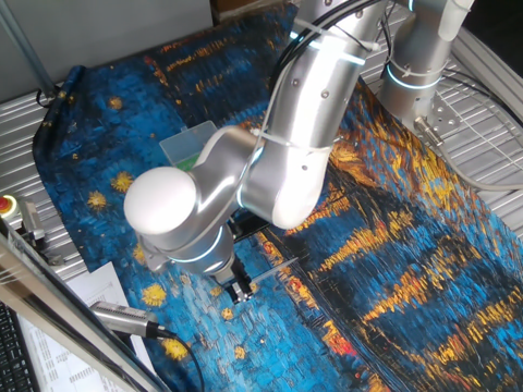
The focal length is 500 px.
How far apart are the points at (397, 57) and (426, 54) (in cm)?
7.0
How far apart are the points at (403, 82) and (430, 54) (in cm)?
9.8
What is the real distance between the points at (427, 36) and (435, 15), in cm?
5.7
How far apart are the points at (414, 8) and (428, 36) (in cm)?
6.5
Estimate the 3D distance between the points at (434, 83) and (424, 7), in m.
0.215
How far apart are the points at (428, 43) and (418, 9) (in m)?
0.078
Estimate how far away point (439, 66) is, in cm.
106.9
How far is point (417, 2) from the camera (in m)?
0.936
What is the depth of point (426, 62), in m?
1.043
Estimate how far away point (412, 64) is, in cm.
105.6
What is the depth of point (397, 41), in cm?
105.8
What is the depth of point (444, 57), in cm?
104.7
